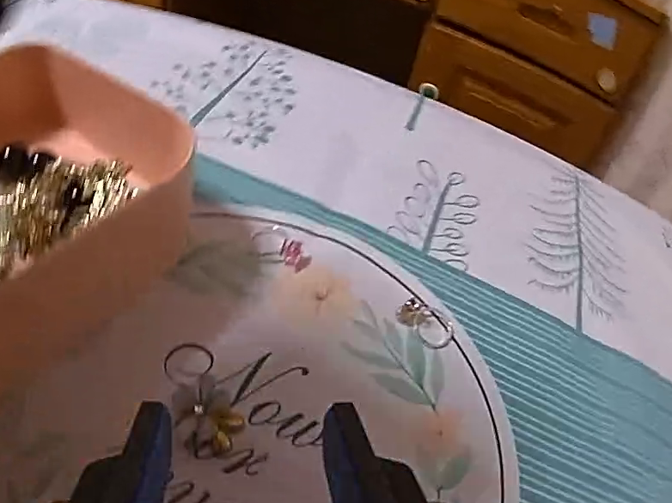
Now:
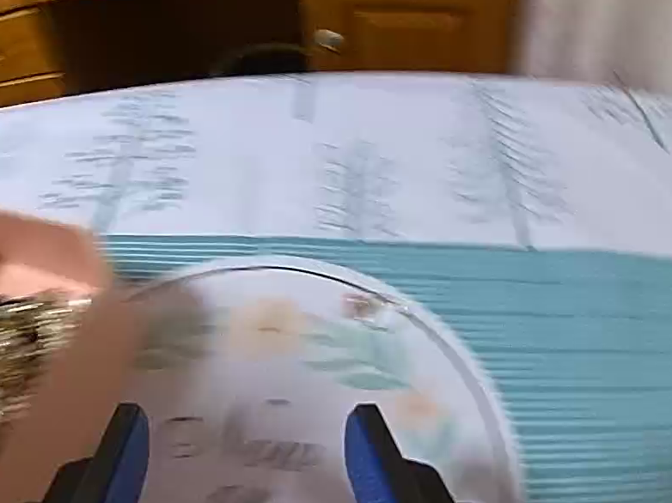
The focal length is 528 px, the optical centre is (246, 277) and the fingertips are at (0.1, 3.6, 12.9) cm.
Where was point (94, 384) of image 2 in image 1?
[117, 279]
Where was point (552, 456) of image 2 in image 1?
out of view
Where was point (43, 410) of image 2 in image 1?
[46, 279]
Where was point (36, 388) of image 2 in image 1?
[50, 255]
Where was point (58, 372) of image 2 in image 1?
[80, 248]
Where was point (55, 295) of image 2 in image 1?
[120, 170]
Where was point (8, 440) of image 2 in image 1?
out of view
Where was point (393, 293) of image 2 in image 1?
[447, 316]
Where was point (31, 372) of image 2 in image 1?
[54, 237]
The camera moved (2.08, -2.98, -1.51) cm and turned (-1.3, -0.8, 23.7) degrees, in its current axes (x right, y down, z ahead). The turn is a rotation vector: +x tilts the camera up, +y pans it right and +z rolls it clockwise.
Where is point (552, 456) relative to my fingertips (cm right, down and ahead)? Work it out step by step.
In image 1: out of view, so can't triangulate
Depth by eye ~ 16.0 cm
Right of the camera ~ 11.1 cm
Down from the camera ~ 6.5 cm
From the fingertips = (right, down, depth) - fingertips = (11.1, 6.5, 16.0) - (0.1, 3.6, 12.9) = (11.0, 2.9, 3.1) cm
Between the fingers? no
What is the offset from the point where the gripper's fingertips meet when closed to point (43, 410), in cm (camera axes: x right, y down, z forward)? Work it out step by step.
In image 1: (46, 279)
Lens distortion: too large to triangulate
Depth by eye ~ 16.3 cm
Right of the camera ~ -6.8 cm
Down from the camera ~ 4.4 cm
From the fingertips = (right, down, depth) - fingertips = (-6.8, 4.4, 16.3) - (0.1, 3.6, 12.9) = (-6.9, 0.8, 3.4) cm
Between the fingers? no
